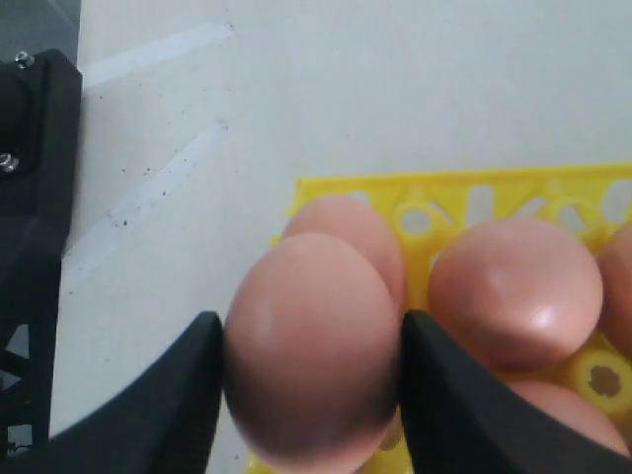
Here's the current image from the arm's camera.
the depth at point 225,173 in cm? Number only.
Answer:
25.0
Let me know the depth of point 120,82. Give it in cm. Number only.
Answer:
30.1
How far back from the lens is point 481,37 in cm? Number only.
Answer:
25.4
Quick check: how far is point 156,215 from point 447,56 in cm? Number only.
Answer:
17.0
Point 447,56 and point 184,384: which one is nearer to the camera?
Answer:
point 184,384
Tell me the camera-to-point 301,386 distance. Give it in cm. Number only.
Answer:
9.6
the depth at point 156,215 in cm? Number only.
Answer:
24.7
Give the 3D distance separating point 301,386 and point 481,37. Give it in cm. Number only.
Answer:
22.1
